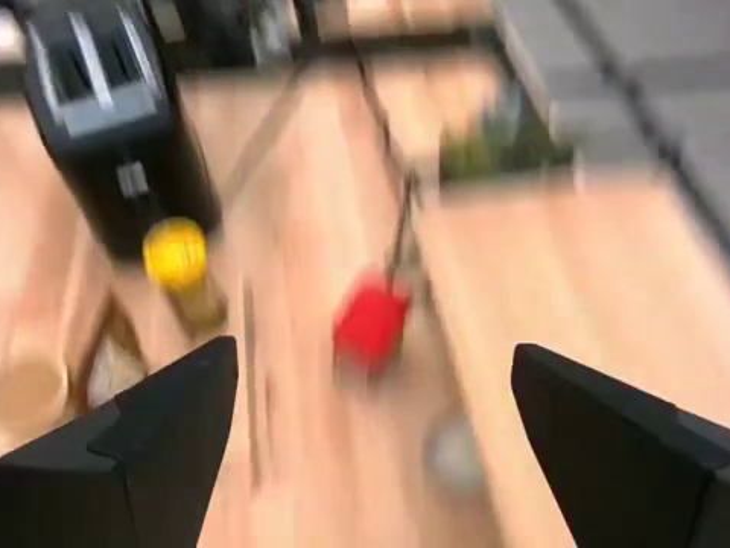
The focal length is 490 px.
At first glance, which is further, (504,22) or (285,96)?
(504,22)

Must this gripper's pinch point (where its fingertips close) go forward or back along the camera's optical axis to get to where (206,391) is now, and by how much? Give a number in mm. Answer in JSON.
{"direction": "back", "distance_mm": 27}

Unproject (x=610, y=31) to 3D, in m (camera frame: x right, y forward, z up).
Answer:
(0.998, 2.074, 0.991)

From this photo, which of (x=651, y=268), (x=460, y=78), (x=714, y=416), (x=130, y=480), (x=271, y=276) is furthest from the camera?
(x=460, y=78)

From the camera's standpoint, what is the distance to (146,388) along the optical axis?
7.6 centimetres

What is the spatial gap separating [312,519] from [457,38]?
2.073 ft

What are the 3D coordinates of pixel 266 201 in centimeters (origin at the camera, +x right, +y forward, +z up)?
(-11.1, 54.6, 8.1)

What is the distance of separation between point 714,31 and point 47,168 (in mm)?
2513

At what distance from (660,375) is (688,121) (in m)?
1.87

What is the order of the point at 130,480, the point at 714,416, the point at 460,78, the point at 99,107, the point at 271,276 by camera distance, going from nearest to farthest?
the point at 130,480 < the point at 714,416 < the point at 99,107 < the point at 271,276 < the point at 460,78

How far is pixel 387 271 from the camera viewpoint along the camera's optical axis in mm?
504

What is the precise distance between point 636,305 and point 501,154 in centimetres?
21.0

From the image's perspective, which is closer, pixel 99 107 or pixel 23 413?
pixel 23 413

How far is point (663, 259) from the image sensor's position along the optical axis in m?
0.35

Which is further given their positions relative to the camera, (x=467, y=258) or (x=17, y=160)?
(x=17, y=160)

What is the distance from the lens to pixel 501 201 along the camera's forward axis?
37.0cm

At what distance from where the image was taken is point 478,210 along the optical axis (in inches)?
14.32

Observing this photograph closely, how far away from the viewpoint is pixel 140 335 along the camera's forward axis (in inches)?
17.87

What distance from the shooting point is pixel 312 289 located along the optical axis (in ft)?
1.61

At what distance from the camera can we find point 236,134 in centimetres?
60.0

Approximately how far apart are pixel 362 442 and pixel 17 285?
379mm

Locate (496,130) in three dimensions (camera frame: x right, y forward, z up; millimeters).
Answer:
(130, 500, 143)

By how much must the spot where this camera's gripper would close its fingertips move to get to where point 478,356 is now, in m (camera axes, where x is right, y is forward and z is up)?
(0.065, 0.195, -0.031)

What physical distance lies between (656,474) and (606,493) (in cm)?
1.2

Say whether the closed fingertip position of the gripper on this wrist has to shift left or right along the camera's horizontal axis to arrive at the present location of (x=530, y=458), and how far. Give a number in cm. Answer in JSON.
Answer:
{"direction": "right", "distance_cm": 8.6}

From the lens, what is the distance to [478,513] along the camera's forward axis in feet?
1.28

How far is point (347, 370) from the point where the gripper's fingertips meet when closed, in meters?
0.34
